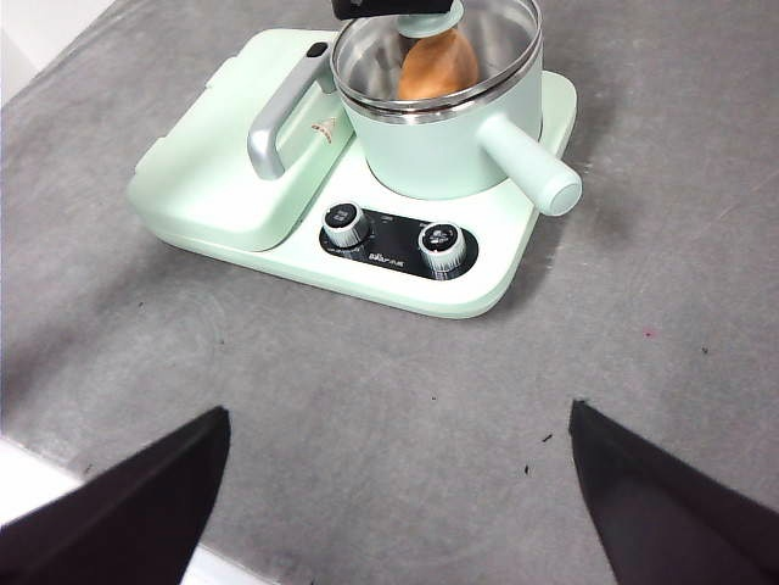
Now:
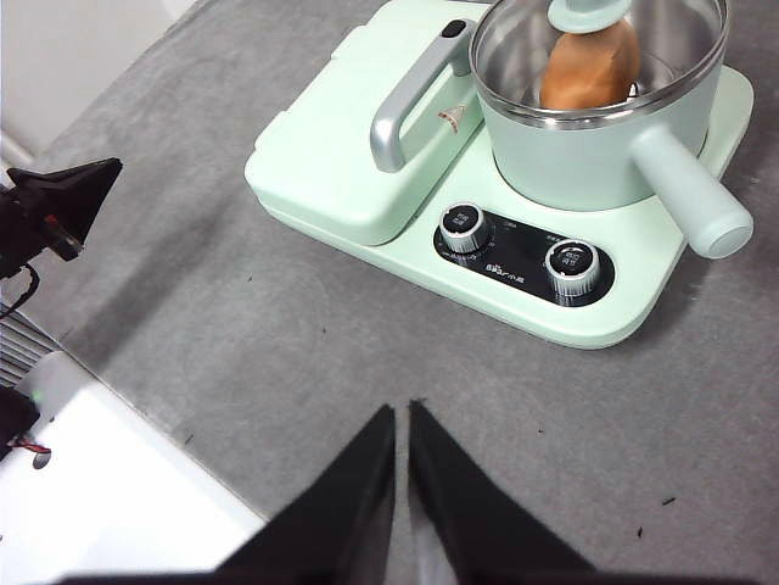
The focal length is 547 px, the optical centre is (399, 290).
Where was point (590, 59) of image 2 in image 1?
[436, 63]
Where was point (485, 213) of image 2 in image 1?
[363, 211]
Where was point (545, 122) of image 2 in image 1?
[405, 118]
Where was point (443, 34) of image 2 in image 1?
[308, 55]
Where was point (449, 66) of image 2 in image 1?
[317, 83]
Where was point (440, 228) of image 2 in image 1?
[323, 227]
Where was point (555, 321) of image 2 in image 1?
[435, 296]
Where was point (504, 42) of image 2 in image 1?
[363, 57]
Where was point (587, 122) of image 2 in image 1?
[438, 114]
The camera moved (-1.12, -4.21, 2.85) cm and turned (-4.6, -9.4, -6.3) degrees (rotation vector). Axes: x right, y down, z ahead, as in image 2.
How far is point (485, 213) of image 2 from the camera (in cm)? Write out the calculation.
Same point in image 1: (363, 211)
Lens distortion: small
Corrected for the turn = (363, 211) rotated by (4.6, 9.4, 6.3) degrees = (465, 167)
Shift in y = 167 - 213 = -46 px
Pixels from centre = 167 - 290 = -123 px
Depth = (focal length · move down - pixels from centre · move ahead) / shift = (547 · (-4.21) - (-123) · 2.85) / (-46) = (-2302.87 - (-350.55)) / (-46) = -1952.32 / (-46) = 42.4 cm
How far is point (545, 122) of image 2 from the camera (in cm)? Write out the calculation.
Same point in image 1: (405, 118)
Lens distortion: small
Corrected for the turn = (405, 118) rotated by (4.6, 9.4, 6.3) degrees = (520, 72)
Shift in y = 72 - 122 = -50 px
Pixels from centre = 72 - 290 = -218 px
Depth = (focal length · move down - pixels from centre · move ahead) / shift = (547 · (-4.21) - (-218) · 2.85) / (-50) = (-2302.87 - (-621.3)) / (-50) = -1681.57 / (-50) = 33.6 cm
